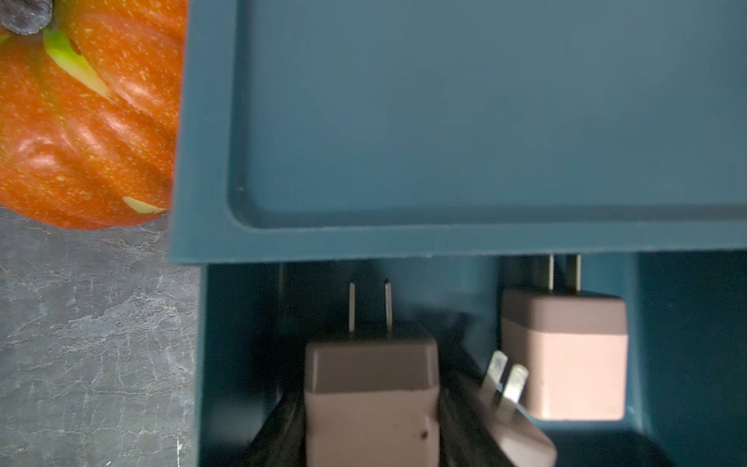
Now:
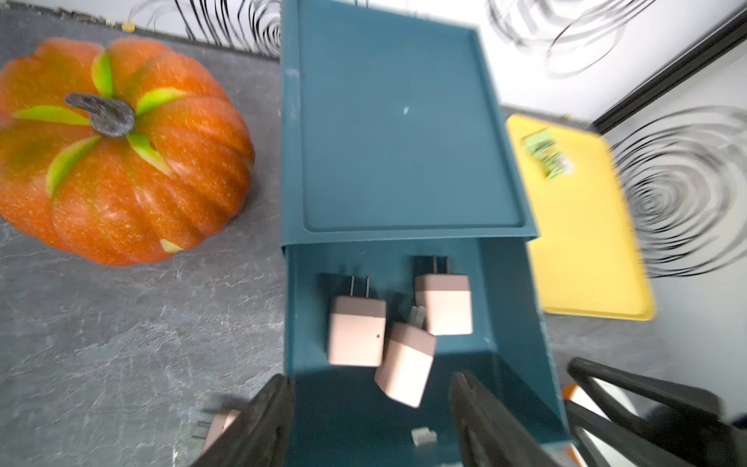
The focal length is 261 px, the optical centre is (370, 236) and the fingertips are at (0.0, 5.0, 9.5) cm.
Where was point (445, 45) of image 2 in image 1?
out of view
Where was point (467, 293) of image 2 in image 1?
[620, 340]
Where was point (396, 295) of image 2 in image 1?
[460, 317]
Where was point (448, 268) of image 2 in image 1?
[578, 279]
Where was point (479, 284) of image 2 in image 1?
[634, 308]
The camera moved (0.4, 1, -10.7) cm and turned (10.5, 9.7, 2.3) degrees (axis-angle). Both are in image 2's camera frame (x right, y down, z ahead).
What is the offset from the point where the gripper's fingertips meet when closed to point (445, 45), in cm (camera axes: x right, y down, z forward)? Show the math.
In image 1: out of view, so can't triangulate
Depth ≈ 23.8 cm
Right of the camera ≈ 6.8 cm
Down from the camera ≈ -16.3 cm
From the fingertips = (right, down, depth) - fingertips = (6.8, -16.3, 23.8) - (0.0, 5.0, 9.5) = (6.8, -21.3, 14.3) cm
Is that point where the fingertips would close? no
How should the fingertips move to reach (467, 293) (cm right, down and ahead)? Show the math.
In image 1: (620, 340)
Lens distortion: small
Corrected for the turn = (620, 340) rotated by (-10.5, -9.7, -2.3) degrees = (567, 372)
Disparity in x = 567 - 467 = 100 px
Pixels from centre = 567 - 370 = 197 px
Depth = (focal length × move right - pixels from centre × move ahead) / disparity = (261 × 0.4 - 197 × (-10.7)) / 100 = (104.4 - (-2107.9)) / 100 = 2212.3 / 100 = 22.1 cm
Right of the camera ≈ 8.2 cm
Down from the camera ≈ 4.5 cm
From the fingertips = (right, down, depth) - fingertips = (8.2, 4.5, 22.1) - (0.0, 5.0, 9.5) = (8.2, -0.5, 12.6) cm
Is that point where the fingertips would close? no
